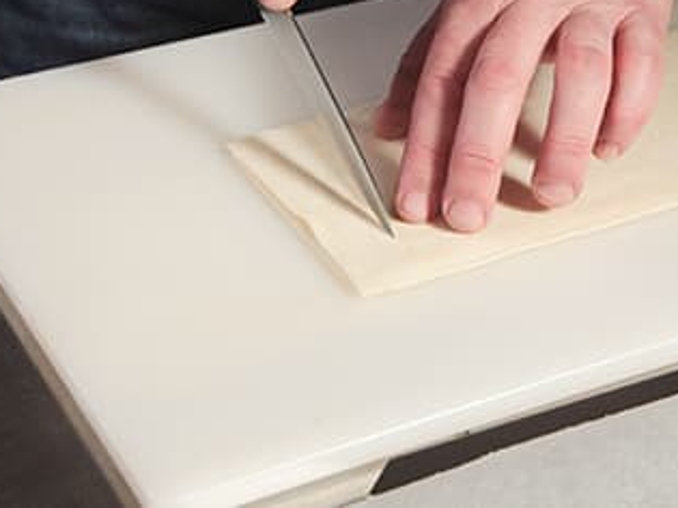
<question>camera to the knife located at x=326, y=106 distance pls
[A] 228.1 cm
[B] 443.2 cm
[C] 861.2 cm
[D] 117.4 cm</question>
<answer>[D]</answer>
